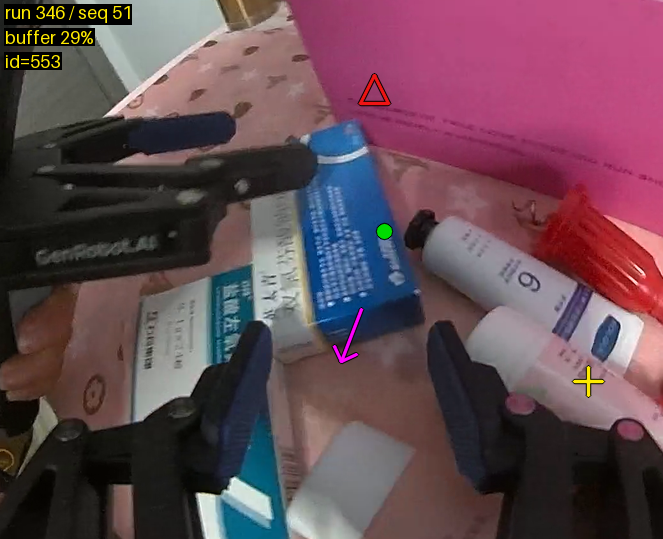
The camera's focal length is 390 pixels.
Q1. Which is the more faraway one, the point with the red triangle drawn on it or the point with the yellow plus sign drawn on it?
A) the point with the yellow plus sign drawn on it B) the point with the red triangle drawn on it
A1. B

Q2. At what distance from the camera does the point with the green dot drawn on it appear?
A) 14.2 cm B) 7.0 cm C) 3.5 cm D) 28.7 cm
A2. A

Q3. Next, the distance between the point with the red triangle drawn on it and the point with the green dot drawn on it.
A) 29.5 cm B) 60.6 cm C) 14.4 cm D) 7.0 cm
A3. D

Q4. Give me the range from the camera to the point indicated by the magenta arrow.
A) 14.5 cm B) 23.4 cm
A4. A

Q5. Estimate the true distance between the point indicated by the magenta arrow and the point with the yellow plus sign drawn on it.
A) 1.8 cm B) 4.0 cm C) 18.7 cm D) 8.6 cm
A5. D

